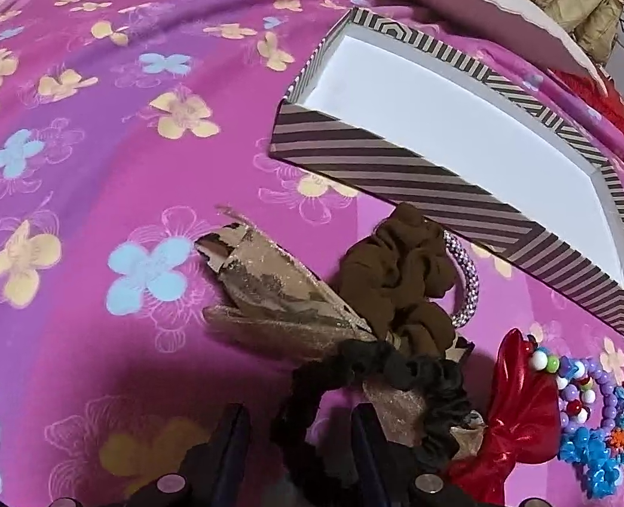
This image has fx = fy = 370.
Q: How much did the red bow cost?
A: Can't tell from the photo
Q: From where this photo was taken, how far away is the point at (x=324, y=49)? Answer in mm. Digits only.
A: 231
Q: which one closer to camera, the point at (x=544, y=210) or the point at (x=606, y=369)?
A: point at (x=606, y=369)
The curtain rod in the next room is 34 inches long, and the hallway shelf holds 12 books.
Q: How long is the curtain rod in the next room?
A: 34 inches
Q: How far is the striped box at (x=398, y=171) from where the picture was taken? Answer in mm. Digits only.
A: 179
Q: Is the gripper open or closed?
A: The gripper is open.
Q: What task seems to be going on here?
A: Putting hair accessories into a box
